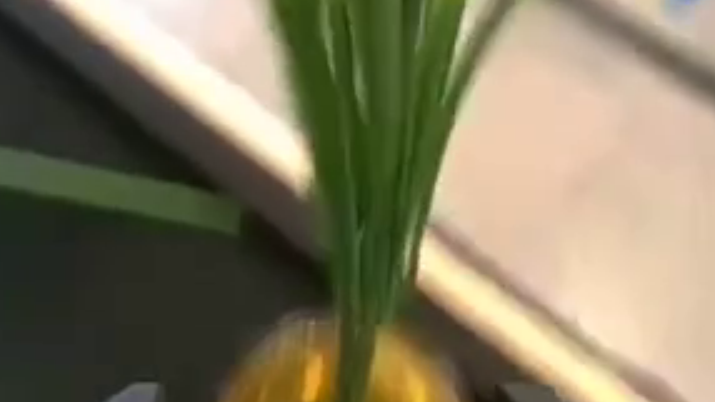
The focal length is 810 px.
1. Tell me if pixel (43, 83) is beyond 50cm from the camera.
No.
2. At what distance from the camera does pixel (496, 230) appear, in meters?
About 1.336m.
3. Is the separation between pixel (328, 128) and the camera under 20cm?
Yes.
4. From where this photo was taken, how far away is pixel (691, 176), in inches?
About 56.3in.
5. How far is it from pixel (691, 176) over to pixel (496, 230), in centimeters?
About 35.6cm.
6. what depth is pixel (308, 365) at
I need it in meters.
About 0.217m.
